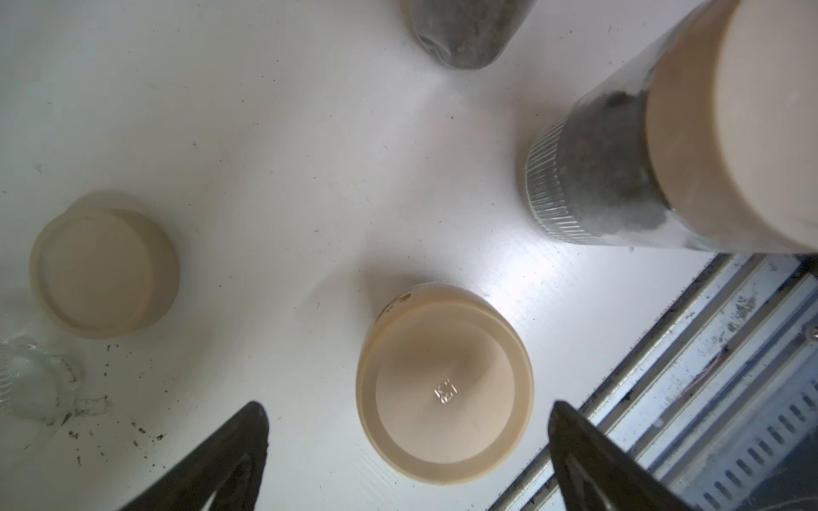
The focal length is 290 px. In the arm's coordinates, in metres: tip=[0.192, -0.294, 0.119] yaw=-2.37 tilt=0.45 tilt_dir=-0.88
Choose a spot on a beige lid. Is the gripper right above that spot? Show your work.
Beige lid: at (444, 368)
Going straight down, the gripper lands at: (406, 378)
Gap right in the picture ≈ 0.016 m
Gap up in the picture ≈ 0.004 m
Picture right, in the arm's axes = (cos(yaw), sin(yaw)) = (cos(-2.37), sin(-2.37)) = (-0.717, -0.697)
Picture up, in the arm's axes = (-sin(yaw), cos(yaw)) = (0.697, -0.717)
Move = gap right × picture right + gap up × picture up = 0.016 × (-0.717, -0.697) + 0.004 × (0.697, -0.717) = (-0.009, -0.014) m
Target = tip + move = (0.192, -0.294) + (-0.009, -0.014) = (0.183, -0.308) m
Distance to move = √((-0.009)² + (-0.014)²) = 0.017 m
Lined up (within 0.02 m)? 0.017 < 0.02, so yes
